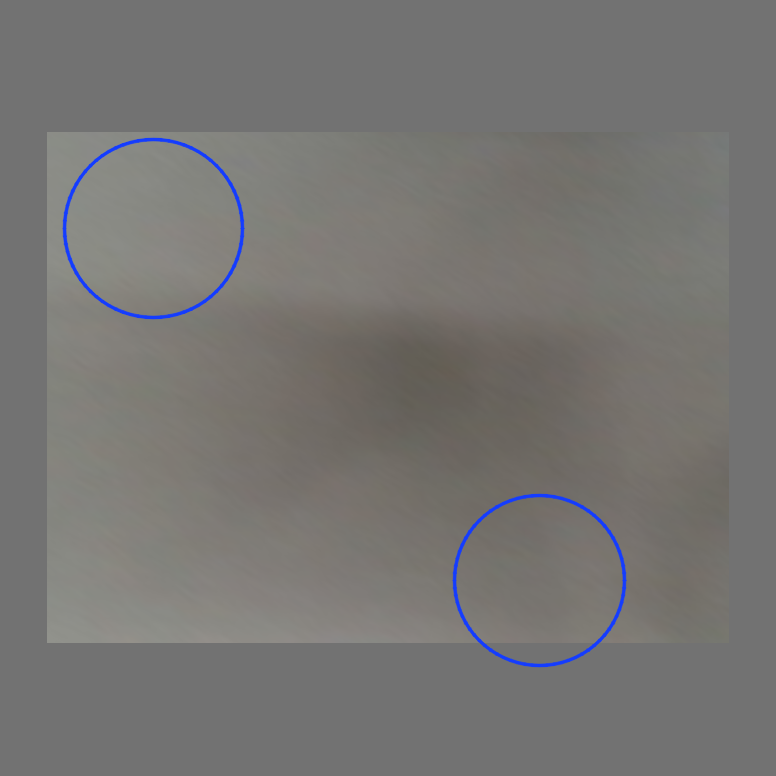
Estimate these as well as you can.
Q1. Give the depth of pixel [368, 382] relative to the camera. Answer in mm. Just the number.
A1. 319

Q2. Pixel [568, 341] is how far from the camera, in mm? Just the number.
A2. 305

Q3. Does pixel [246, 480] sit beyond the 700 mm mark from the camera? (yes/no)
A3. no

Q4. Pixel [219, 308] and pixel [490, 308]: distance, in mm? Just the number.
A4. 88

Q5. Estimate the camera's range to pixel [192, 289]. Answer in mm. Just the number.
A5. 311

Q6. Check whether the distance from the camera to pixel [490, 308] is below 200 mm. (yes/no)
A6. no

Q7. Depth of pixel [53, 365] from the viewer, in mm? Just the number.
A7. 328

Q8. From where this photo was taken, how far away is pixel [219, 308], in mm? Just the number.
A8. 313

